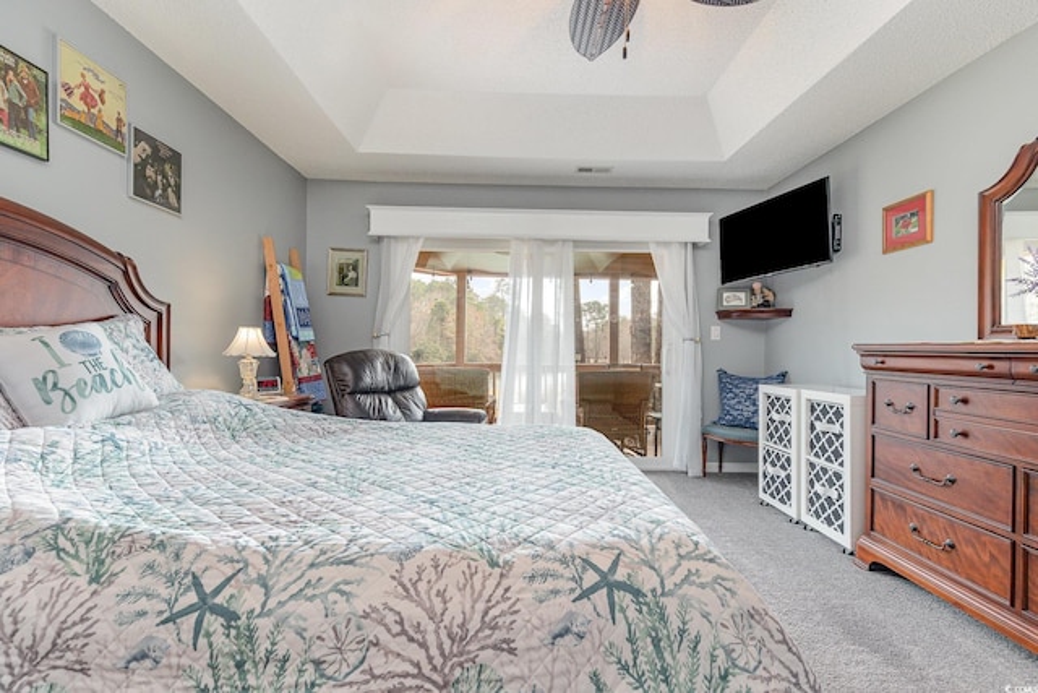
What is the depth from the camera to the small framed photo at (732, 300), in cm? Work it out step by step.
Opposite edges: (718, 299), (750, 298)
Physical size across the line of sight ~ 25.9 cm
Size in the image = sqrt((750 - 718)**2 + (299 - 298)**2) = 32 px
Focal length ~ 520 px
Depth = focal length * physical size / size in the image = 520 * 25.9 / 32 = 420.9 cm
